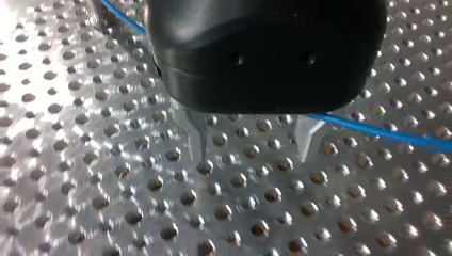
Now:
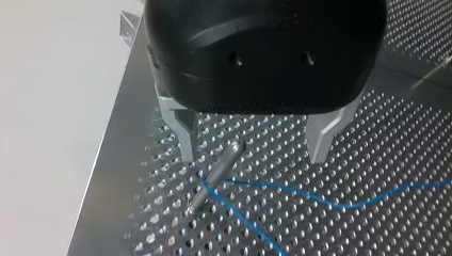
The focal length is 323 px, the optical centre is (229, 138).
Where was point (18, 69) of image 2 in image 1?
out of view
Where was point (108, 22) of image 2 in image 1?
out of view
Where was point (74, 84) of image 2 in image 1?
out of view
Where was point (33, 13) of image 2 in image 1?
out of view
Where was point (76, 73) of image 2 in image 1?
out of view
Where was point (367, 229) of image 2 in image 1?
[415, 109]
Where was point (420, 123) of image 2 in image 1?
out of view
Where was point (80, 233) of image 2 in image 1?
out of view
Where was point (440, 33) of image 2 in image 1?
out of view
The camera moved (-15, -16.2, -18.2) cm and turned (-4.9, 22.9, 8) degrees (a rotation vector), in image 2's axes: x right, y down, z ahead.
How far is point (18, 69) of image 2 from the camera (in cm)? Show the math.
Same point in image 1: out of view, so can't triangulate
Depth by eye: about 37.7 cm
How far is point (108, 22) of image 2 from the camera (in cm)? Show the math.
Same point in image 1: out of view, so can't triangulate
Depth by eye: about 46.7 cm
